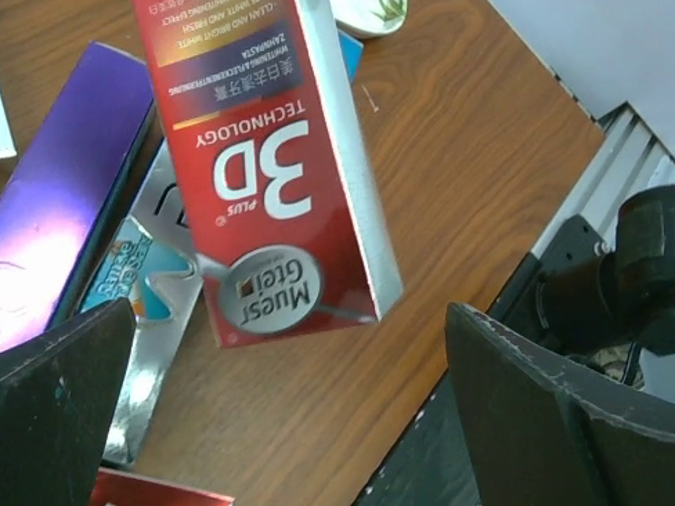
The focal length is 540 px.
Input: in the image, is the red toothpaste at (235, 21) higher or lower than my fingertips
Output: higher
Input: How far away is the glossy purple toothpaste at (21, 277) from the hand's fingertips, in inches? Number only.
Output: 5.4
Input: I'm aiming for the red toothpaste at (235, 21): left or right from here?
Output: left
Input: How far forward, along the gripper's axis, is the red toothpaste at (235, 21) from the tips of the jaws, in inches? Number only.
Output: 3.0
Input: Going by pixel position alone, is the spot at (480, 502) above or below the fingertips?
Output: below
